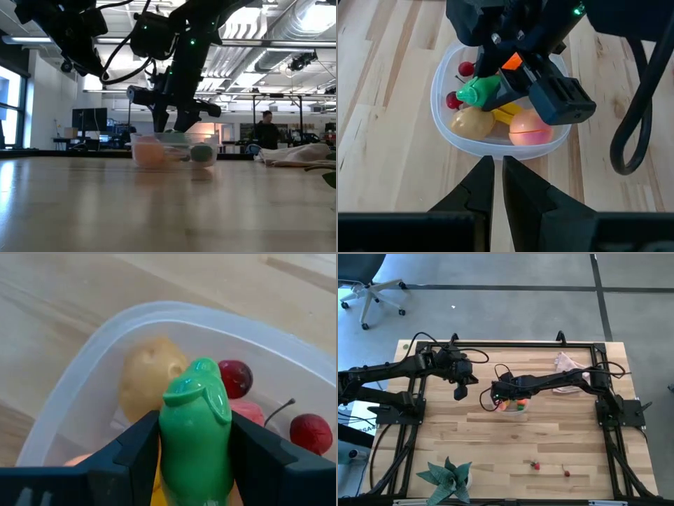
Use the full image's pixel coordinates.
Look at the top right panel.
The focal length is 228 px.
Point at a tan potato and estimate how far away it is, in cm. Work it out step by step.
Location: (470, 122)
Endpoints: (453, 116), (491, 129)
Span in pixels = √((491 - 453)² + (129 - 116)²) = 40 px
True span ≈ 4.9 cm
Depth = focal length × true span / span in pixels = 228 × 4.9 / 40 = 27.9 cm
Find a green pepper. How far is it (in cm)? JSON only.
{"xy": [479, 91], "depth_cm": 25.2}
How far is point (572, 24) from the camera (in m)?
0.182
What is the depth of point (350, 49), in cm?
35.6
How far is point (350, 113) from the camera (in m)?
0.308
